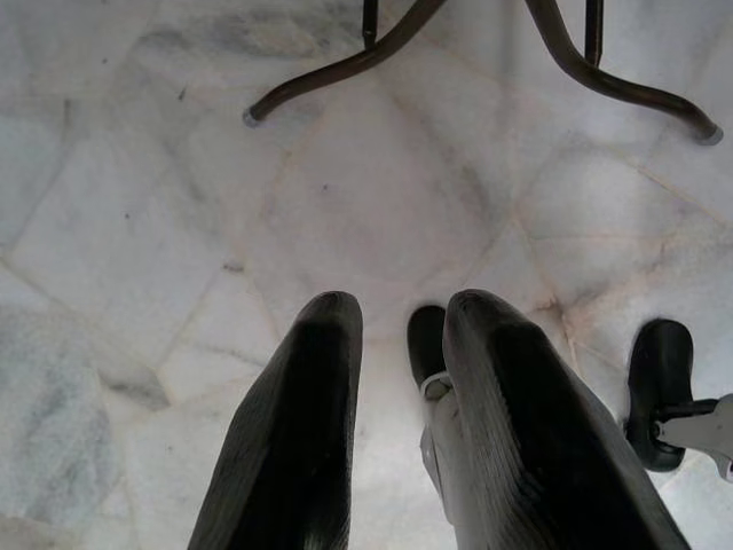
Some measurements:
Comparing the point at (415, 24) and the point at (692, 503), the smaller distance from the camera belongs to the point at (415, 24).
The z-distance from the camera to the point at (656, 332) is sixty centimetres.
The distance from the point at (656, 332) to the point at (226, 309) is fifty-nine centimetres.
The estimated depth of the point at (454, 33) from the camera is sixty-five centimetres.
